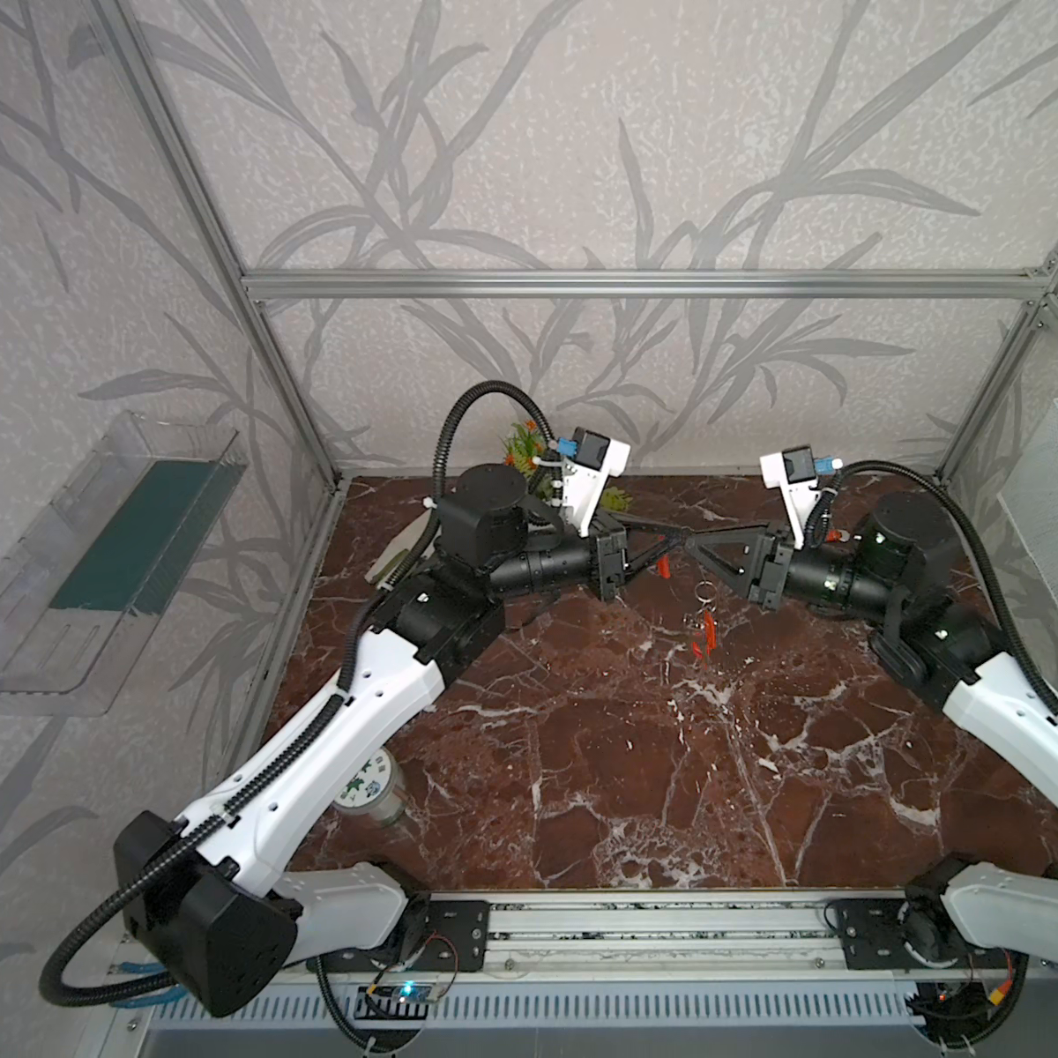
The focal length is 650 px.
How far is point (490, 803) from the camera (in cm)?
85.5
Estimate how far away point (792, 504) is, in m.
0.59
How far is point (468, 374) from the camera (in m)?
1.12
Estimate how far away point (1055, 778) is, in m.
0.47
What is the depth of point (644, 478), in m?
1.25
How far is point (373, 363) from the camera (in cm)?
109.6
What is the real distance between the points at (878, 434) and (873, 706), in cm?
54.3
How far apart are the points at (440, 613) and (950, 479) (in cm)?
111.2
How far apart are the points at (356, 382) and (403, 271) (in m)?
0.24
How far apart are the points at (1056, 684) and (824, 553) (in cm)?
65.1
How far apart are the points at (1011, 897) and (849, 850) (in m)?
0.27
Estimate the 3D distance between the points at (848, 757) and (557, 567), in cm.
56.8
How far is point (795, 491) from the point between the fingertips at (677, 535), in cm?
11.8
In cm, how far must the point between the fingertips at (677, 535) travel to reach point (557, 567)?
13.0
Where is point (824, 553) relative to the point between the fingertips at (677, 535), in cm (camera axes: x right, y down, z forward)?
13.2, 1.6, -3.5
